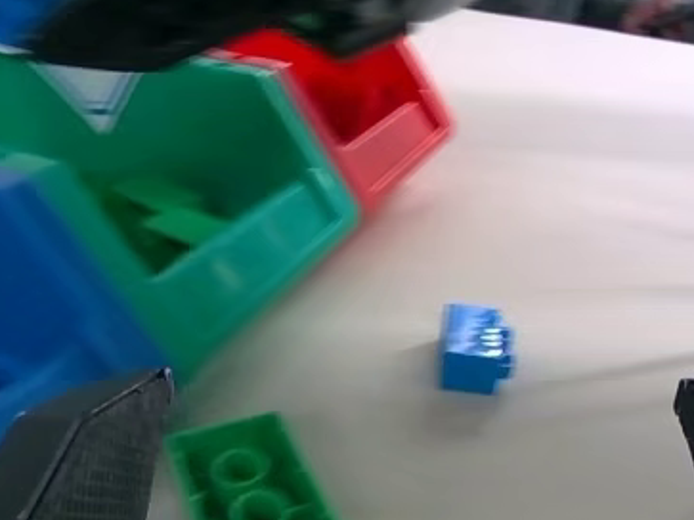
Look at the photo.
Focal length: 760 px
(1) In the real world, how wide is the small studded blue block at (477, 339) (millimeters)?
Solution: 22 mm
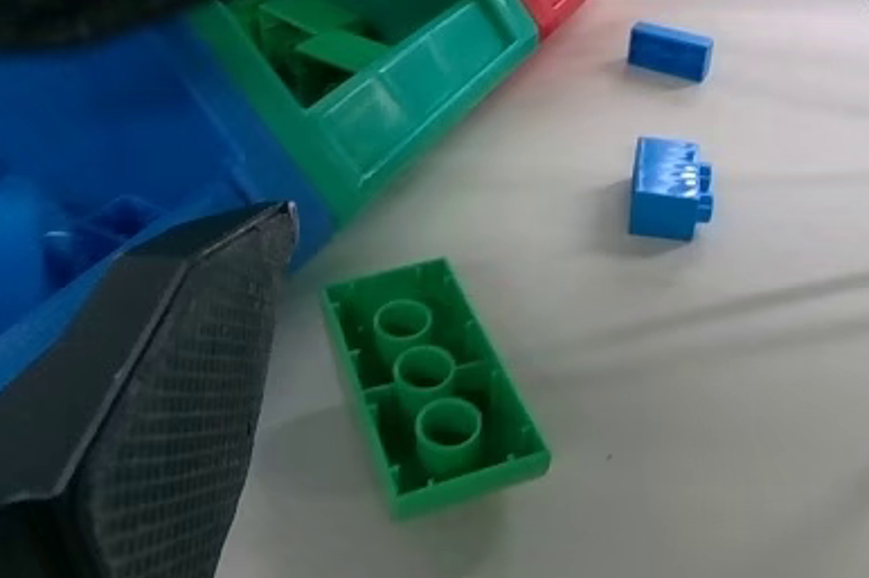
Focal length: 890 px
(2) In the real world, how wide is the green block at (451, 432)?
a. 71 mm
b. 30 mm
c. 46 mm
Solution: b.
